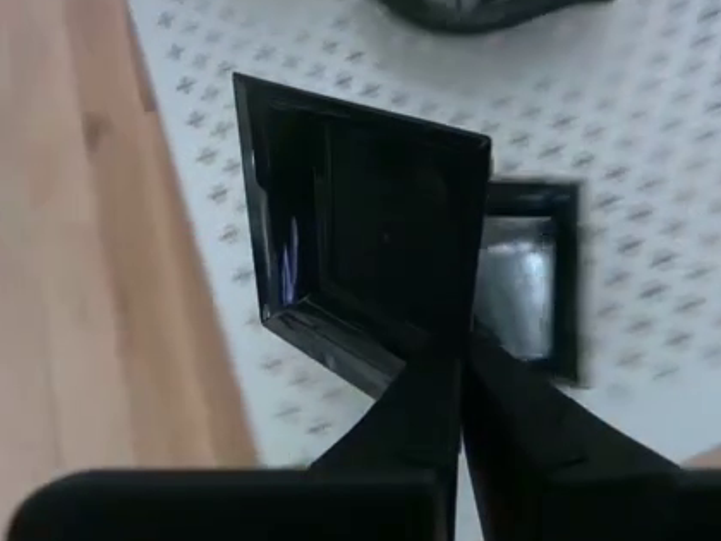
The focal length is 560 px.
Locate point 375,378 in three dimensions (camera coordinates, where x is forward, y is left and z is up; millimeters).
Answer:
(125, -4, -24)

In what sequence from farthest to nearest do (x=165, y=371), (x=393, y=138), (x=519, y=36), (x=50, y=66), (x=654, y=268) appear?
1. (x=50, y=66)
2. (x=165, y=371)
3. (x=519, y=36)
4. (x=654, y=268)
5. (x=393, y=138)

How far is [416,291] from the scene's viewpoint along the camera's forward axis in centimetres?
11.4

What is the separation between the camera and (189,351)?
0.337m

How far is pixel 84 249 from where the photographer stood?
0.368m

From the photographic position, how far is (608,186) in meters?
0.174

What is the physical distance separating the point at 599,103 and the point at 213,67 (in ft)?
0.470

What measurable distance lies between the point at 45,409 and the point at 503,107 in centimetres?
31.7

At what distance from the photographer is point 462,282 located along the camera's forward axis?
0.105 metres

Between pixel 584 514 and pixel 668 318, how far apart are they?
0.443ft

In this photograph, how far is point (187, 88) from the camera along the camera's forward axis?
21.5cm

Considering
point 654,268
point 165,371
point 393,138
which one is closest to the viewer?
point 393,138

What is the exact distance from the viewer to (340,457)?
6.1 cm

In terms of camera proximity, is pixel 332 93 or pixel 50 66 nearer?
pixel 332 93

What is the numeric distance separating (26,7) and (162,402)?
1.052ft

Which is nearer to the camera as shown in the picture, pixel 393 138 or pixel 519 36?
pixel 393 138

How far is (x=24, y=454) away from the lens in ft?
1.121

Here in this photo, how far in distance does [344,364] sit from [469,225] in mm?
49

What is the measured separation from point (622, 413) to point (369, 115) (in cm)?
11.8

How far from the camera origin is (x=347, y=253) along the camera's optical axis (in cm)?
12.2

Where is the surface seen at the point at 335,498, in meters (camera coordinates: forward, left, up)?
(0.035, 0.001, -0.014)

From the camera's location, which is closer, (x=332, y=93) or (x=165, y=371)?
(x=332, y=93)

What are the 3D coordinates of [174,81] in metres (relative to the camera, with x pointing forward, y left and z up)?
(0.217, 0.071, 0.073)
